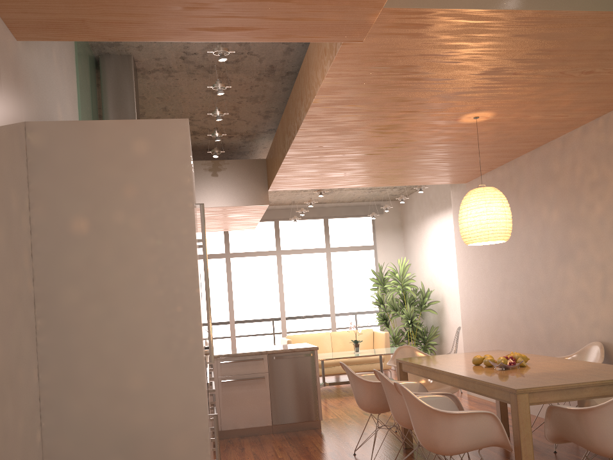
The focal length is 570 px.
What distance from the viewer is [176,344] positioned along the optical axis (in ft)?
8.33

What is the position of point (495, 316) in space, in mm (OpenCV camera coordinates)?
(2277, 1045, 6795)

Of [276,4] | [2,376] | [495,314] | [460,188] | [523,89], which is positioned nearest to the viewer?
[2,376]

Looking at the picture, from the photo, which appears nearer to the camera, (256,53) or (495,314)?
(256,53)

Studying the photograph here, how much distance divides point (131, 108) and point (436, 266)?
7.07 metres

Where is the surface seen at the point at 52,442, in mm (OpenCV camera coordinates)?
(-1116, 927, 2389)

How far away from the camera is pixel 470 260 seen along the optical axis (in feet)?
24.2

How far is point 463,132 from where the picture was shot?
5.14 metres

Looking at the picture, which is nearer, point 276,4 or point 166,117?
point 276,4

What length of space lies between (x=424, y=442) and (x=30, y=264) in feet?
7.84

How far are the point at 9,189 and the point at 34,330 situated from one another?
0.62 m

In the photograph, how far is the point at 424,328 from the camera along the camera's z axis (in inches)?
401

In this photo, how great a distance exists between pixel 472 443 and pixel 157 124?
8.03 feet

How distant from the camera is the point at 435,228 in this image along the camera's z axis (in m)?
10.3

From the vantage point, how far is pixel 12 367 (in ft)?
6.93

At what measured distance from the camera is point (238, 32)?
2.65 metres

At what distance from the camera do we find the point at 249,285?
1120cm

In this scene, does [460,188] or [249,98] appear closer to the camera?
[249,98]

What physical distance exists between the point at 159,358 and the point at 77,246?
0.62 m

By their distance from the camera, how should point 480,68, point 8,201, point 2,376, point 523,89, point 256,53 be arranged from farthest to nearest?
point 256,53 > point 523,89 > point 480,68 > point 8,201 > point 2,376

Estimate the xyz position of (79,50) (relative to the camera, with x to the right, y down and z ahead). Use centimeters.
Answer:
(-153, -120, 392)

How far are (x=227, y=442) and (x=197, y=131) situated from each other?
11.2 feet

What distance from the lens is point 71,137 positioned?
2.59m
